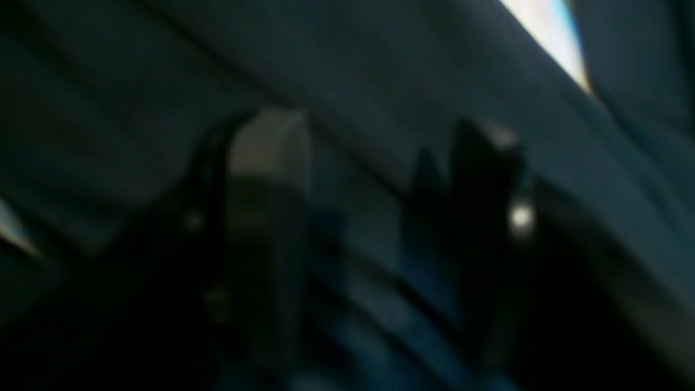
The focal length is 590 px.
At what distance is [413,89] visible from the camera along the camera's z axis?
0.157 m

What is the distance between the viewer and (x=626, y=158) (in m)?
0.160

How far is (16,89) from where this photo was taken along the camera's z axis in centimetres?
15.1

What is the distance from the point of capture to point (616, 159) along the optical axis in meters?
0.160

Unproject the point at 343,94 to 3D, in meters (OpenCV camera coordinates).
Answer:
(-0.001, -0.027, 0.156)

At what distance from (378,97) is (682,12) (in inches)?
3.57

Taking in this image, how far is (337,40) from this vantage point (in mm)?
156

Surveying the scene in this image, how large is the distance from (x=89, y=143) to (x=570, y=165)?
0.126 metres

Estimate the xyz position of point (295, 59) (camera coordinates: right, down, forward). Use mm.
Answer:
(-13, -35, 155)

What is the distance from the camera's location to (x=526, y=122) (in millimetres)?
157

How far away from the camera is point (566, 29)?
0.162 meters

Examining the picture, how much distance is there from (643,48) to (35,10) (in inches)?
6.41

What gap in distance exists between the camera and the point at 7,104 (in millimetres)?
151

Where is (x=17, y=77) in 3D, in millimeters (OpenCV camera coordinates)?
(-83, -30, 151)

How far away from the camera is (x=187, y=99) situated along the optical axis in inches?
6.04

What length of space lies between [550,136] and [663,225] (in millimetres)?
41
